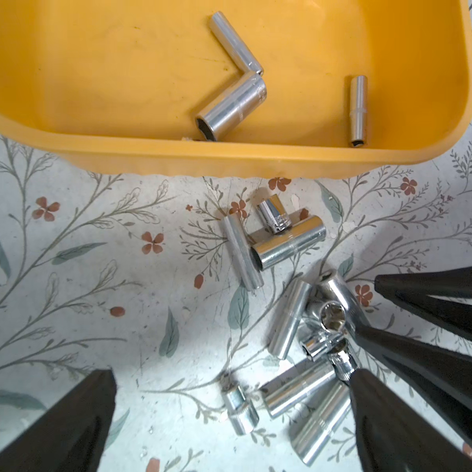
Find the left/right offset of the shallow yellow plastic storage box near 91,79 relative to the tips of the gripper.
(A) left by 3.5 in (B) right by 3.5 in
A
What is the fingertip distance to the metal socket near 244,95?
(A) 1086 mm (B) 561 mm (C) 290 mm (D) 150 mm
D
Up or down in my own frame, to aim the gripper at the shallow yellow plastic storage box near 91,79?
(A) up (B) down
A
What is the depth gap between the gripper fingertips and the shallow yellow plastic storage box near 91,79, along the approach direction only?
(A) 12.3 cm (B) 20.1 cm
A
